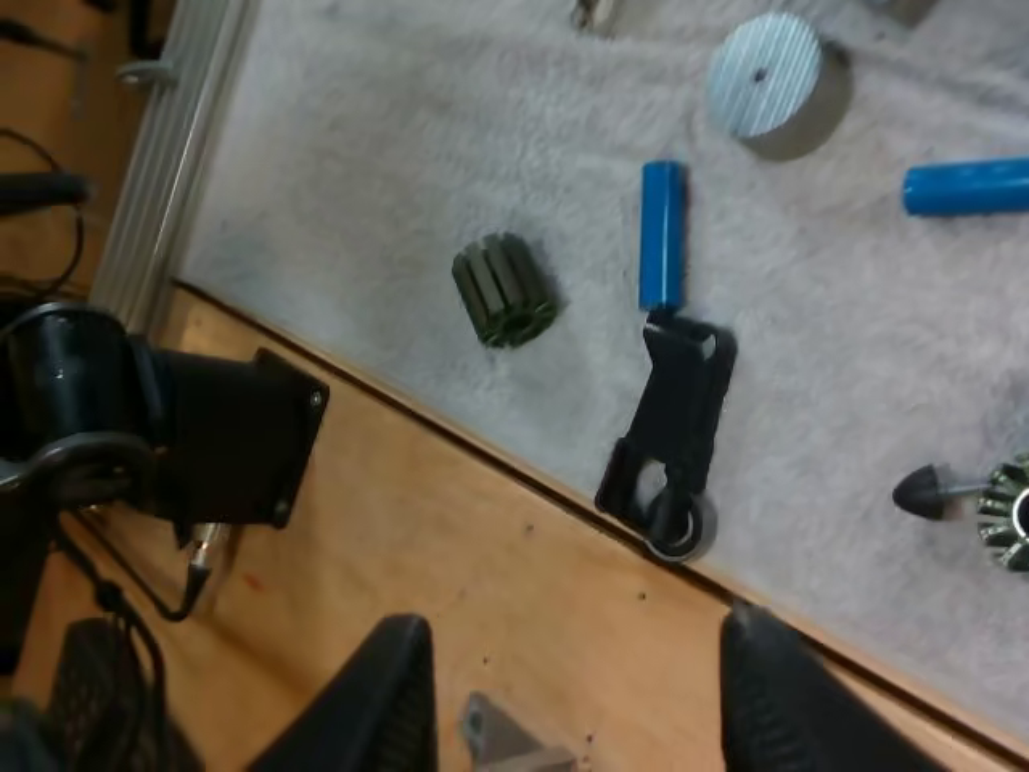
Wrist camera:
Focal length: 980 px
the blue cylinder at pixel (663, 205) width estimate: 1.9 cm
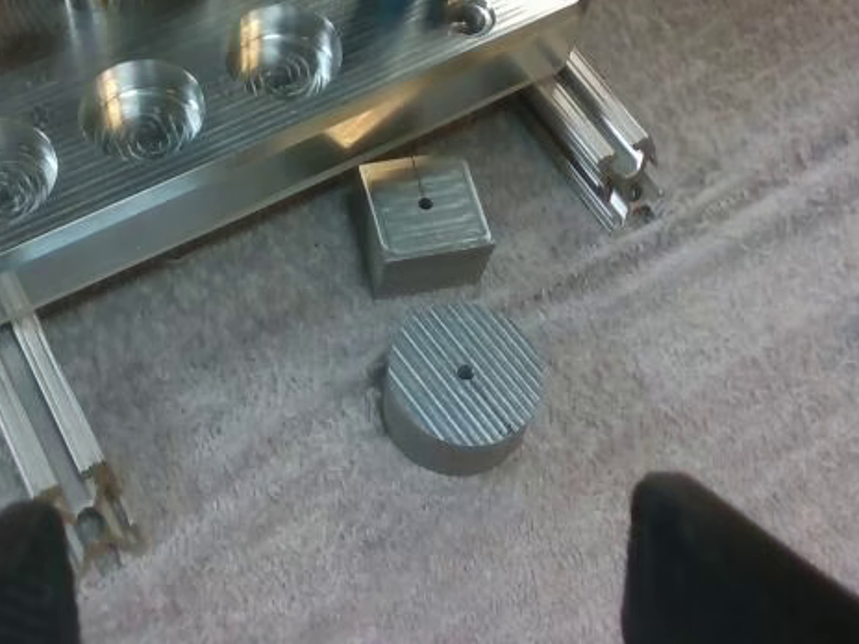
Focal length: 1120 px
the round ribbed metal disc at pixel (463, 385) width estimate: 4.7 cm
